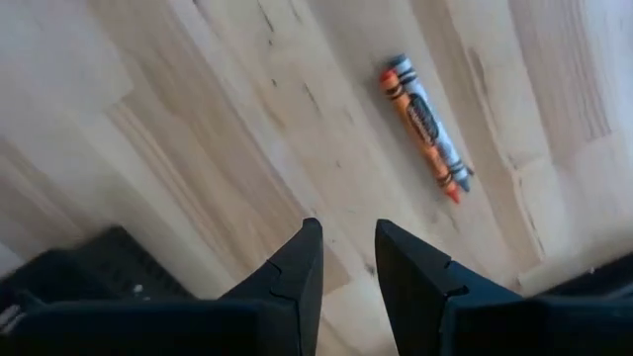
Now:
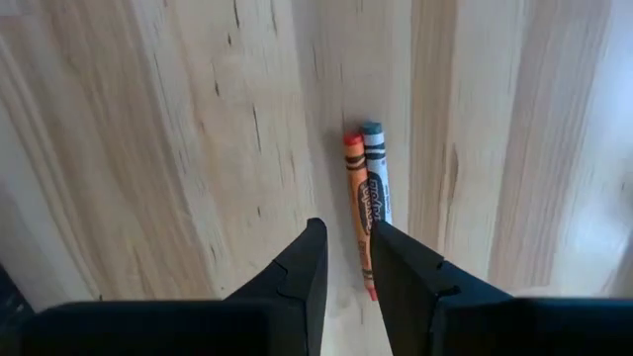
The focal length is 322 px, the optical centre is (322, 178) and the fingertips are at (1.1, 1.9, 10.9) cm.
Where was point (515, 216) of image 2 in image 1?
[550, 89]
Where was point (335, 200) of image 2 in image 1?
[390, 128]
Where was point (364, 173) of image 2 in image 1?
[406, 97]
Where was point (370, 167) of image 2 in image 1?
[408, 90]
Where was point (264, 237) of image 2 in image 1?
[349, 184]
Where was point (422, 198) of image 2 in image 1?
[461, 100]
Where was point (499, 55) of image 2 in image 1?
out of view
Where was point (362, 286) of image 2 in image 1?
[442, 195]
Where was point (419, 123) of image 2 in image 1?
[433, 39]
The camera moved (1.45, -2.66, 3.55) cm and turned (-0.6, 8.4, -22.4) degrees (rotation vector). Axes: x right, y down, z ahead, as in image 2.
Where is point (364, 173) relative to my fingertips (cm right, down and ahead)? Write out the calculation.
In image 1: (406, 97)
Lens distortion: small
Without the rotation = (406, 97) rotated by (0.6, -8.4, 22.4) degrees = (382, 124)
Disparity in y = 124 - 173 = -49 px
Pixels from centre = 124 - 178 = -54 px
Depth = (focal length * move down - pixels from centre * move ahead) / disparity = (322 * (-2.66) - (-54) * 3.55) / (-49) = (-856.52 - (-191.7)) / (-49) = -664.82 / (-49) = 13.6 cm
Right of the camera = (x - centre x) * depth / focal length = (364 - 322) * 13.6 / 322 = 1.8 cm
Down from the camera = (y - centre y) * depth / focal length = (173 - 178) * 13.6 / 322 = -0.2 cm
From the fingertips = (right, down, depth) - fingertips = (1.8, -0.2, 13.6) - (1.1, 1.9, 10.9) = (0.7, -2.1, 2.7) cm
Would closing now pinch that exact spot? no
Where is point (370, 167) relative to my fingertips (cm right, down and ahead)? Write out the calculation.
In image 1: (408, 90)
Lens distortion: small
Without the rotation = (408, 90) rotated by (0.6, -8.4, 22.4) degrees = (387, 119)
Disparity in y = 119 - 167 = -48 px
Pixels from centre = 119 - 178 = -59 px
Depth = (focal length * move down - pixels from centre * move ahead) / disparity = (322 * (-2.66) - (-59) * 3.55) / (-48) = (-856.52 - (-209.45)) / (-48) = -647.07 / (-48) = 13.5 cm
Right of the camera = (x - centre x) * depth / focal length = (370 - 322) * 13.5 / 322 = 2.0 cm
Down from the camera = (y - centre y) * depth / focal length = (167 - 178) * 13.5 / 322 = -0.5 cm
From the fingertips = (right, down, depth) - fingertips = (2.0, -0.5, 13.5) - (1.1, 1.9, 10.9) = (0.9, -2.4, 2.6) cm
Would closing now pinch that exact spot? no
